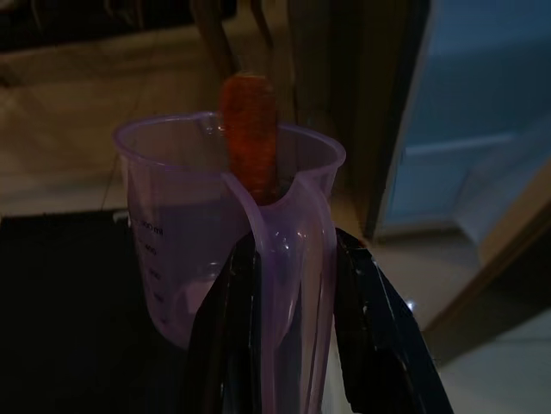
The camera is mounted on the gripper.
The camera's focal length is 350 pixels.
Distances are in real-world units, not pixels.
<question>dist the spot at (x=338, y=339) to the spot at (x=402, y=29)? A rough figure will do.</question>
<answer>Around 478 millimeters.</answer>
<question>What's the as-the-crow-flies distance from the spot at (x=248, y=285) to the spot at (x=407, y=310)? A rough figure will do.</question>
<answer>Just about 34 millimeters.</answer>
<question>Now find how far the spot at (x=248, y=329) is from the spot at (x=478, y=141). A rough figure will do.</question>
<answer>I'd say 637 millimeters.</answer>
